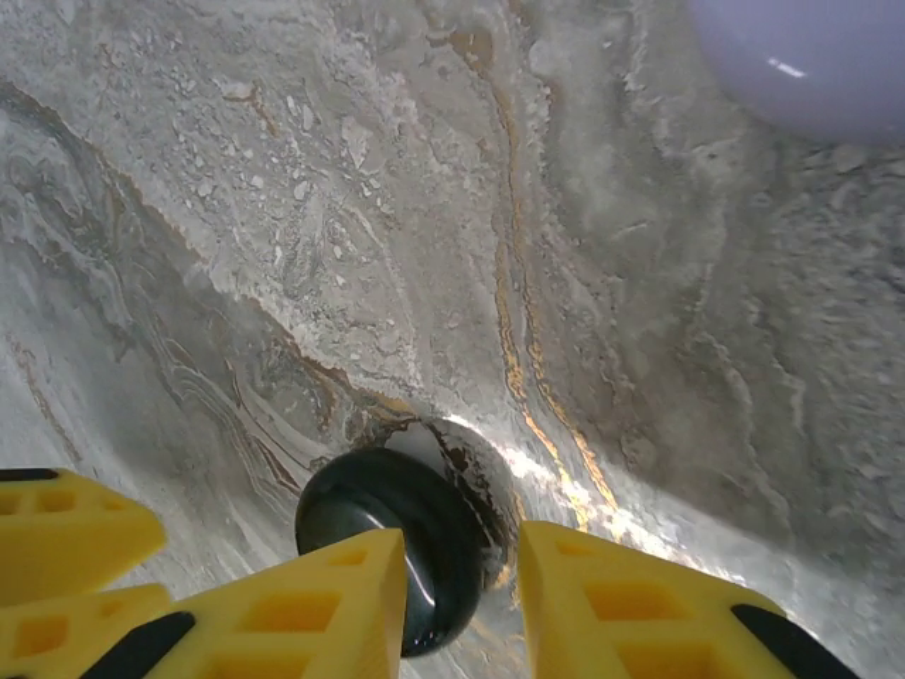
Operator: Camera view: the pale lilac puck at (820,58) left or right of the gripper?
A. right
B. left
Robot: A
